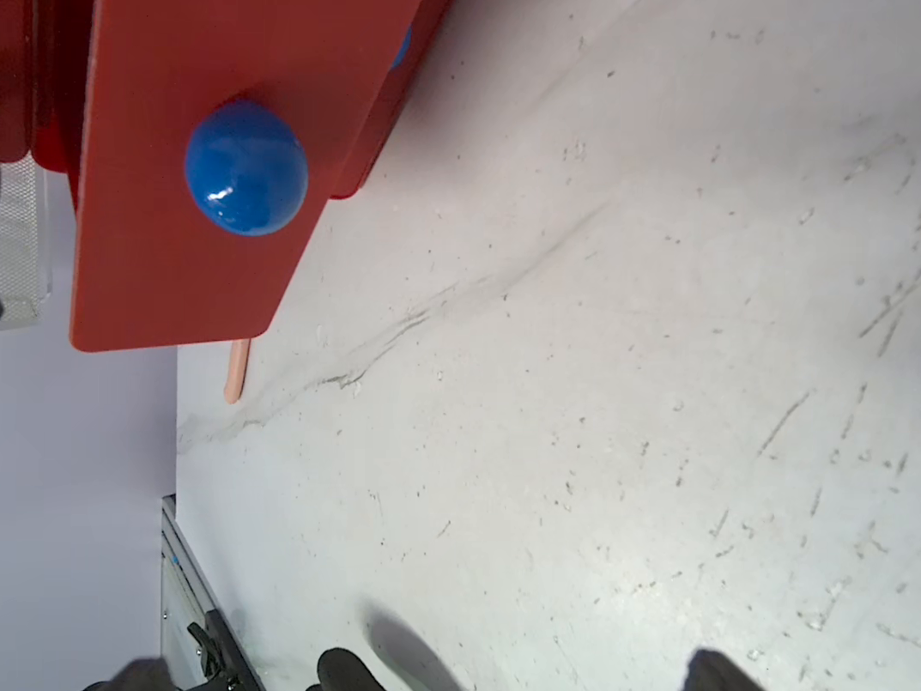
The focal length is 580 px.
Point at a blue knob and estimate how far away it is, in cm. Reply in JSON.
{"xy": [248, 163], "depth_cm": 15.0}
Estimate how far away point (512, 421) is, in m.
0.233
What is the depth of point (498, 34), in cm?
22.9
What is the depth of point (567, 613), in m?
0.214
